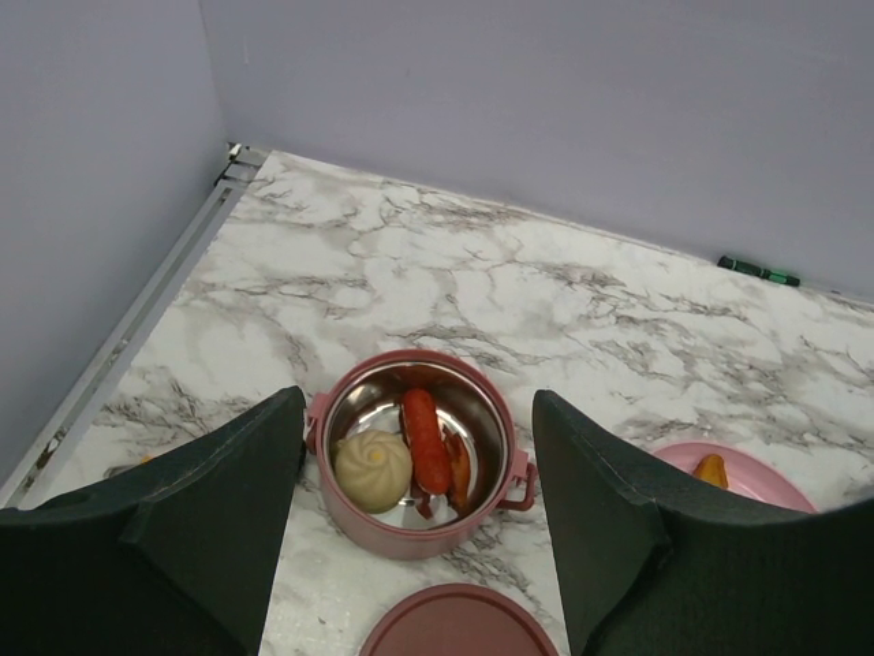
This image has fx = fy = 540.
Q: Using the camera's axis convention (x right, y down, z forward), give the vector in millimetres that goes from the gripper's fingertips to the red sausage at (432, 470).
A: 0, 83, 251
Q: In the camera frame (x right, y down, z forward), what are the coordinates of the maroon disc lid if the origin is placed at the point where the gripper's fingertips meet? Use millimetres.
A: 19, 180, 224
